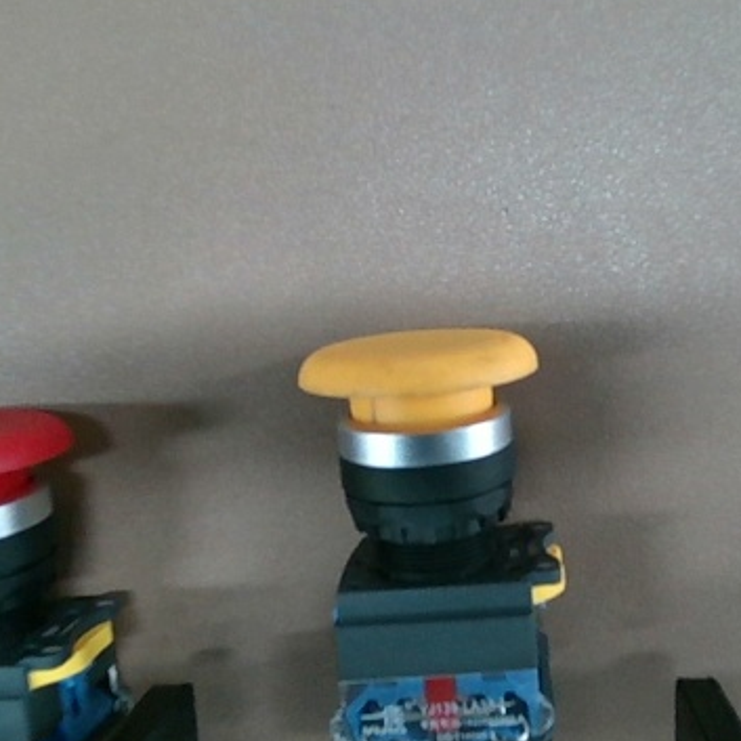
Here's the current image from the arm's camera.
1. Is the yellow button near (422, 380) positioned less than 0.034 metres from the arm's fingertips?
No.
